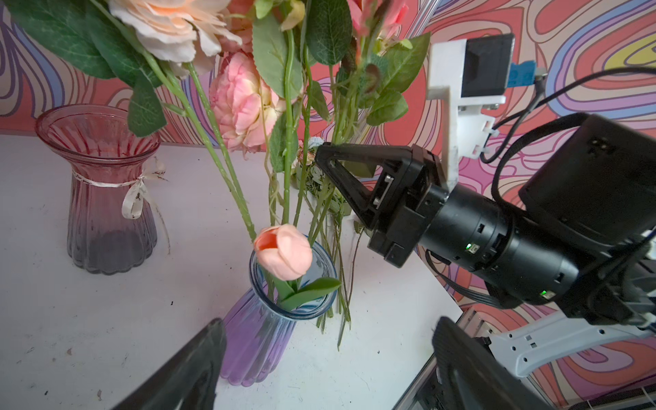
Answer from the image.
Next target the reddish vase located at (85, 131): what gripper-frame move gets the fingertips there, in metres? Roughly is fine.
From the current fingertip position, the reddish vase located at (85, 131) is reached by moving 0.28 m to the left, 0.04 m up and 0.22 m forward.
